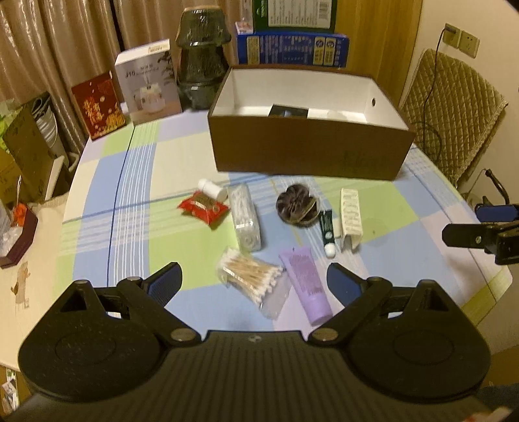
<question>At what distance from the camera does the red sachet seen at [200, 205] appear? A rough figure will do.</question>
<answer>roughly 14 inches</answer>
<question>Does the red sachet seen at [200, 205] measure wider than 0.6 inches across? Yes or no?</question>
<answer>yes</answer>
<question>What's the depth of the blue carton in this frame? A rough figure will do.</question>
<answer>roughly 19 inches</answer>
